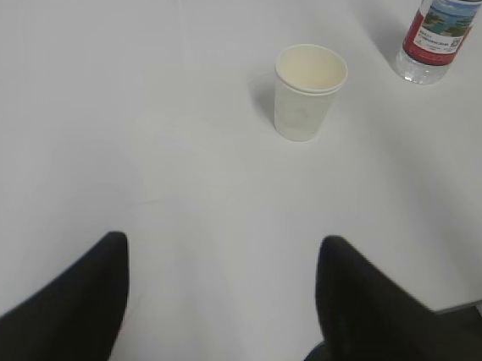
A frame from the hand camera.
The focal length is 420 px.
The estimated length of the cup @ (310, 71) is 4 inches.
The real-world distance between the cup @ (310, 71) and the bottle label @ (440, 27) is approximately 6 inches.
